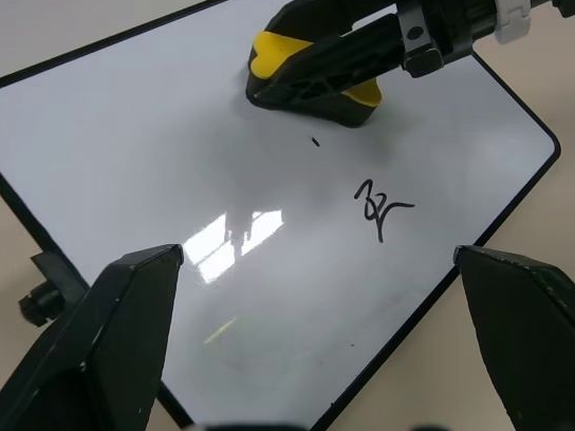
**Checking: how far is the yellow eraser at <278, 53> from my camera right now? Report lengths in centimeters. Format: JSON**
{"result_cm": 19.4}

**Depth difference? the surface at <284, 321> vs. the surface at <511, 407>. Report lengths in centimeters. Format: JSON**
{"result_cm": 9.1}

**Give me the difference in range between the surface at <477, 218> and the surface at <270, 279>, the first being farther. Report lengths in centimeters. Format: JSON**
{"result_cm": 5.1}

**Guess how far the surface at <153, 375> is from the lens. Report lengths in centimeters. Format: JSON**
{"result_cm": 8.1}

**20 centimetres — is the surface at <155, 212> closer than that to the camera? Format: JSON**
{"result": true}

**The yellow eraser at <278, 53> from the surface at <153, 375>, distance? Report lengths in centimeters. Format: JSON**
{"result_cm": 15.7}

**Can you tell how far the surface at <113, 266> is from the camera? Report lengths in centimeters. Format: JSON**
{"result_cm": 7.7}

